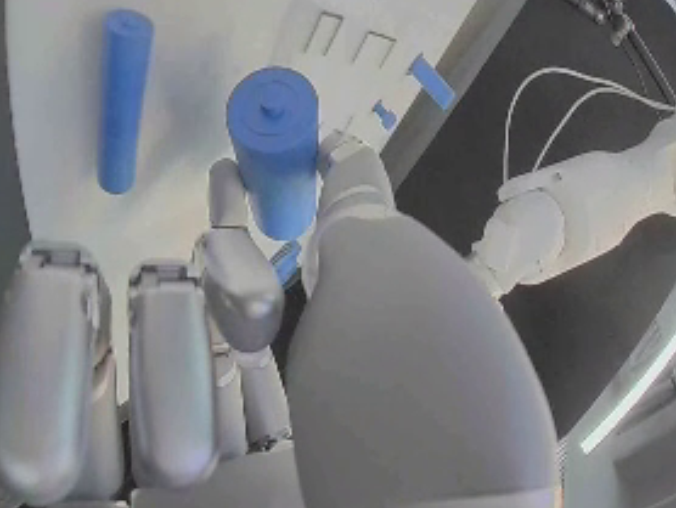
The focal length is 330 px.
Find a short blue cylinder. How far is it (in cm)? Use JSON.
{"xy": [127, 35], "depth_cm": 7.2}
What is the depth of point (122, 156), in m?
0.097
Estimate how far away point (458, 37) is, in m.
0.337
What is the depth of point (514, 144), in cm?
64.2
